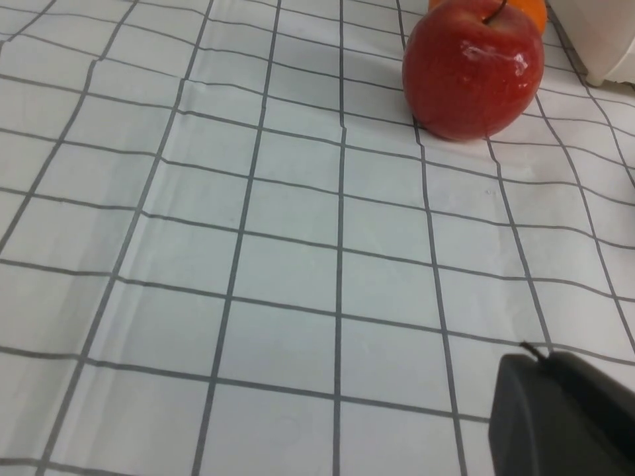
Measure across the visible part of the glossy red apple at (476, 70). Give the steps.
Real size ≈ 7.0 cm
Edges: (402, 70), (544, 70)
Apparent size = 544 - 402 = 142 px
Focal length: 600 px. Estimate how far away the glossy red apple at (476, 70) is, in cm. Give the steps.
Depth = focal length · real size / apparent size = 600 · 7.0 / 142 = 29.6 cm
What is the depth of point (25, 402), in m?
0.18
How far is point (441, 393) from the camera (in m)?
0.22
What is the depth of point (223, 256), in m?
0.24
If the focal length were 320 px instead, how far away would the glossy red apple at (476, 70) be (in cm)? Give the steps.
Depth = focal length · real size / apparent size = 320 · 7.0 / 142 = 15.8 cm
